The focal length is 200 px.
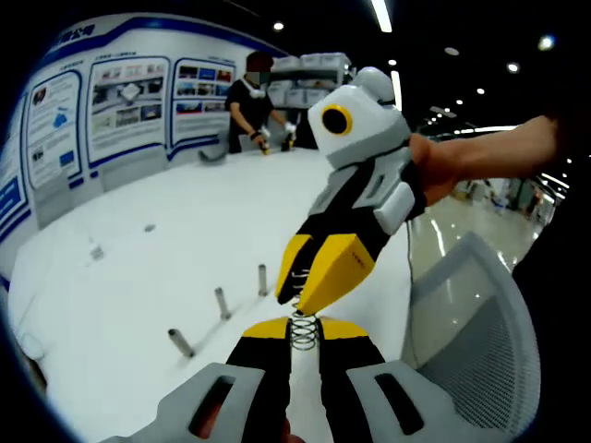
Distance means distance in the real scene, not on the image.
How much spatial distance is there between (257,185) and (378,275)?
0.561 meters

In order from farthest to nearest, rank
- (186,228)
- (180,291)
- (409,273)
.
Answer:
(186,228), (409,273), (180,291)

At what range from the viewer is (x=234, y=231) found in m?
0.439

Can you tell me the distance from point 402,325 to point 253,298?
0.240 meters

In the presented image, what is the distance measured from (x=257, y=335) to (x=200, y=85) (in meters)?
2.649

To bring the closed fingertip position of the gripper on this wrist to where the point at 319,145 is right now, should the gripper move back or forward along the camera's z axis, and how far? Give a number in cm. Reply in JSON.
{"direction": "forward", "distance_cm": 5.0}

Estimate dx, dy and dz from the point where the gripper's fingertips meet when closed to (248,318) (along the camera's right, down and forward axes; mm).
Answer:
(-75, 72, 134)

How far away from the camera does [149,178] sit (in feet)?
2.507

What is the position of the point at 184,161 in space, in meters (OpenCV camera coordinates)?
(-1.396, -0.793, 1.996)

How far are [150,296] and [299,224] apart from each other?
0.374m

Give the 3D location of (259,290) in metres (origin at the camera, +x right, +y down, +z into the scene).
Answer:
(-0.060, 0.098, 0.285)

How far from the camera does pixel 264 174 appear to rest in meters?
0.864

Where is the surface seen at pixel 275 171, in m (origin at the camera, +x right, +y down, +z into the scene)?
(-0.117, -0.274, 0.944)

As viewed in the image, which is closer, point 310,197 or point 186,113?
point 310,197

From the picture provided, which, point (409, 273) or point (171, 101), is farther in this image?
point (171, 101)

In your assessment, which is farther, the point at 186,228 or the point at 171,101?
the point at 171,101

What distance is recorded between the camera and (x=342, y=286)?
9.9 centimetres

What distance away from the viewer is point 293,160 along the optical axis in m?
1.230

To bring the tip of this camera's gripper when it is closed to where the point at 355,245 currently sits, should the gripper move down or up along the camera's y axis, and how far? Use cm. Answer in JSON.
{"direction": "up", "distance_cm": 4.9}

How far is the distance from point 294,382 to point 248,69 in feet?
5.682

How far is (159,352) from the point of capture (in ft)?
0.551

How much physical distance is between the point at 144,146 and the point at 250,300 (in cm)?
215.9

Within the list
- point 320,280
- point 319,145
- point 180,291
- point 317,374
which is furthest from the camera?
point 180,291

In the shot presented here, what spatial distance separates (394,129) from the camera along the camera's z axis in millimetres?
120

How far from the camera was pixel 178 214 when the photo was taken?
0.482 metres

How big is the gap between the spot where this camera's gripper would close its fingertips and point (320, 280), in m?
0.039

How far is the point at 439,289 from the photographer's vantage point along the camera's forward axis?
0.893ft
